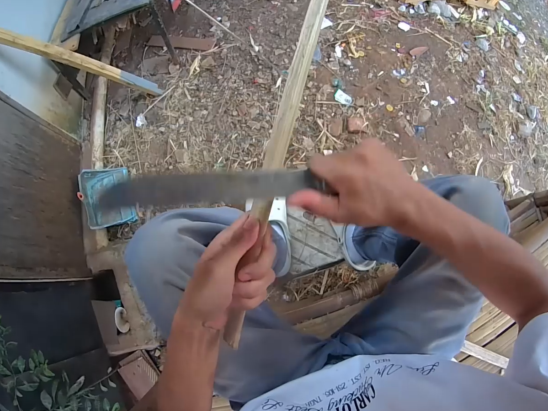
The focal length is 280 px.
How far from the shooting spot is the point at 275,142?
0.246 m

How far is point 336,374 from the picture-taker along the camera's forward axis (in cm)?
33.3

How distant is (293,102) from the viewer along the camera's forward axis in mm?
237

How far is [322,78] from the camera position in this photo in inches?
50.71

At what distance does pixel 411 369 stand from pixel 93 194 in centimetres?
134.0

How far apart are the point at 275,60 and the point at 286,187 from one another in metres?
1.325

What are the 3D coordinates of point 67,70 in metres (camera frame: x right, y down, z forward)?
(-1.099, -0.694, 1.054)

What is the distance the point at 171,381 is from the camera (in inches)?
10.66

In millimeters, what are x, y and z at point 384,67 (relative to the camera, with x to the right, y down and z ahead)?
(586, -740, 1293)

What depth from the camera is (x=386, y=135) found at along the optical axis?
4.060 ft

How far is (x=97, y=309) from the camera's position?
1.055m

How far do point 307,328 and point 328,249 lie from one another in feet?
1.064

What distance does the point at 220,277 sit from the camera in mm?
231

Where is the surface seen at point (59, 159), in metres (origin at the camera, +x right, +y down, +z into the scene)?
(-0.992, -0.198, 1.001)

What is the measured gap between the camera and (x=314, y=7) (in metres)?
0.229

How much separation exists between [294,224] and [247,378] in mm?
467
